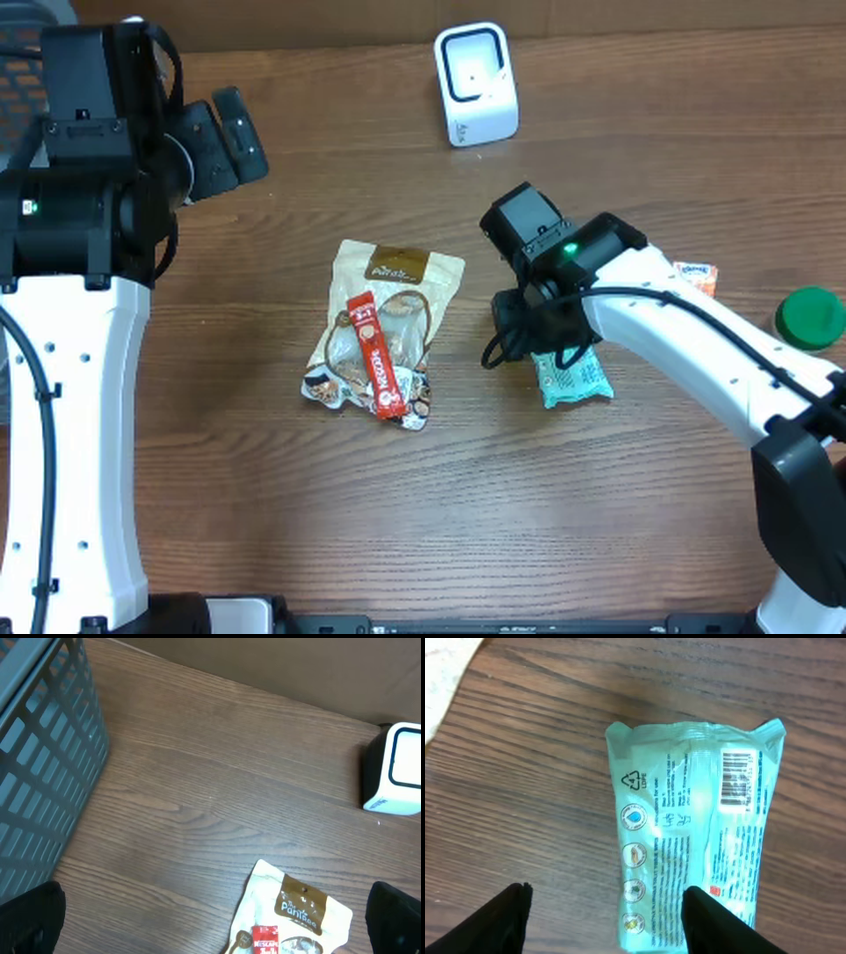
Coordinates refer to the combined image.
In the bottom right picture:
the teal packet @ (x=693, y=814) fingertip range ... 3 in
